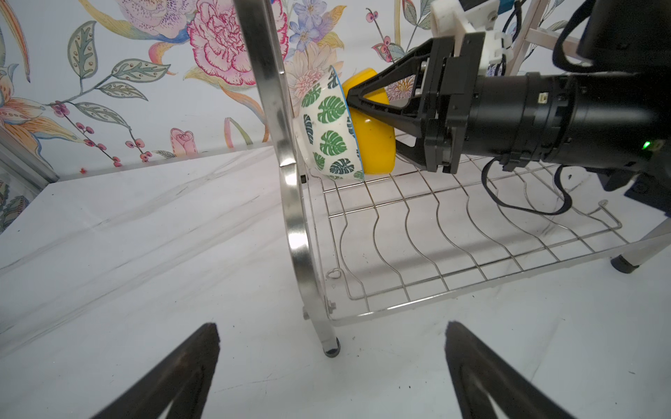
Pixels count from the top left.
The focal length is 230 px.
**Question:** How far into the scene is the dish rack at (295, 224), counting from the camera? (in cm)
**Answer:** roughly 13.2 cm

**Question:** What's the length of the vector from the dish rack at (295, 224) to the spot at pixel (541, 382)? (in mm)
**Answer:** roughly 235 mm

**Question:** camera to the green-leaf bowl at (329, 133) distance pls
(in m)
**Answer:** roughly 0.218 m

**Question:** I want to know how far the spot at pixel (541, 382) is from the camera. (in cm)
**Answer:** roughly 19.0 cm

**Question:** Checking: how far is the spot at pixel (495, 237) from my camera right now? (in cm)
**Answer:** roughly 27.8 cm

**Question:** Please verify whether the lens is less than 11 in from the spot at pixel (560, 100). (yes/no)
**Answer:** yes

